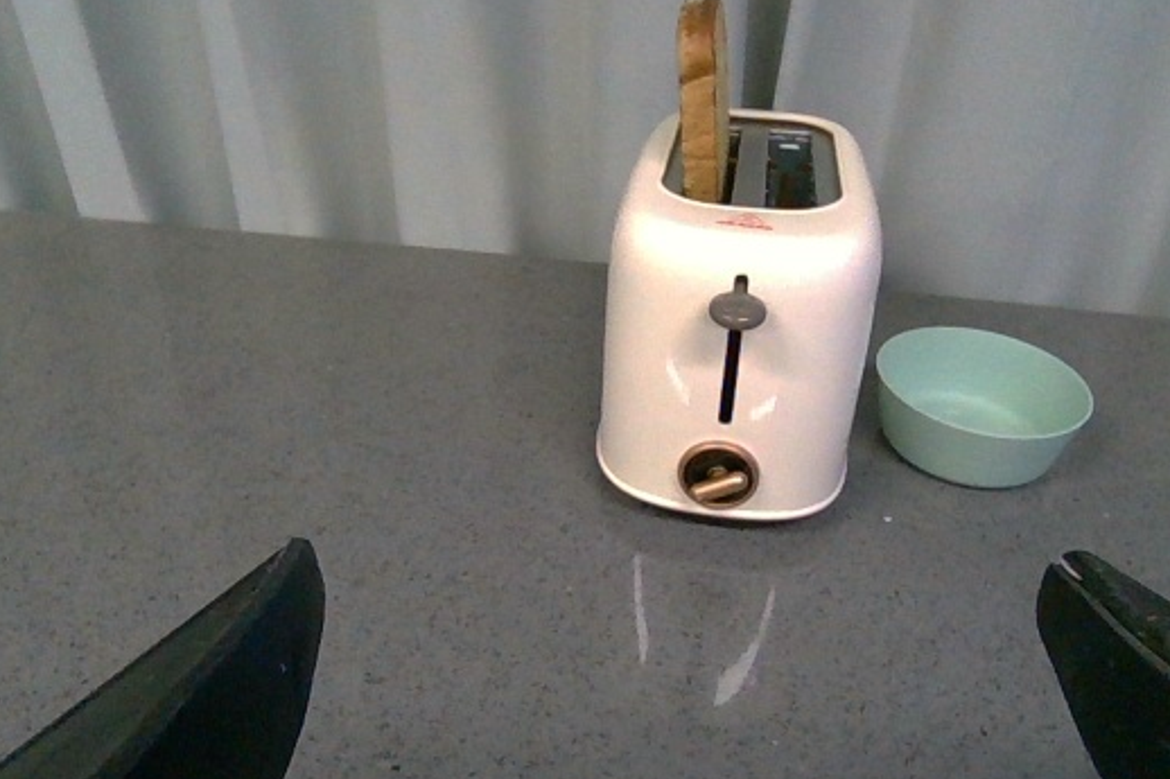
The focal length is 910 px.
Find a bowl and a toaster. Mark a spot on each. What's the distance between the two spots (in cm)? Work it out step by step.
Bowl: at (983, 405), depth: about 57.5 cm
Toaster: at (741, 353), depth: about 39.9 cm
Difference in the image plane: about 18.6 cm
Depth difference = 57.5 - 39.9 = 17.6 cm
Total distance = sqrt(difference in the image plane^2 + depth difference^2) = sqrt(18.6^2 + 17.6^2) = 25.6 cm
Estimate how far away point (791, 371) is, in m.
0.403
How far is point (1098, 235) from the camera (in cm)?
67.9
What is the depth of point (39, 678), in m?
0.380
